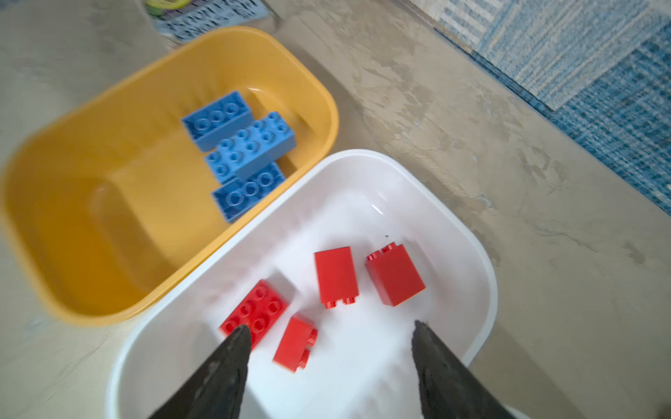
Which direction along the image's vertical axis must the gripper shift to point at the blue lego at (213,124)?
up
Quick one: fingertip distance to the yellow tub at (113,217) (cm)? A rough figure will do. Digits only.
25
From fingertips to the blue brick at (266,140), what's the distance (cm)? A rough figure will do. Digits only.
16
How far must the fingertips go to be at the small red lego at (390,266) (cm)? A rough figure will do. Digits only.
12
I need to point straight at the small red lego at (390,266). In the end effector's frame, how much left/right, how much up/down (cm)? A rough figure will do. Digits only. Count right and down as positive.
5, 4
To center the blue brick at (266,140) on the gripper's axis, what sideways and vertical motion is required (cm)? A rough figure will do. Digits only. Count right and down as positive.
-5, -4
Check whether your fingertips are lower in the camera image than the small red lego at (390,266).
yes
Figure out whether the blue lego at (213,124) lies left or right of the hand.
left
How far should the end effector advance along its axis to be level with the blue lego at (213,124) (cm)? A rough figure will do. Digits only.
19
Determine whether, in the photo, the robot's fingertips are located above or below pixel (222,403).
above
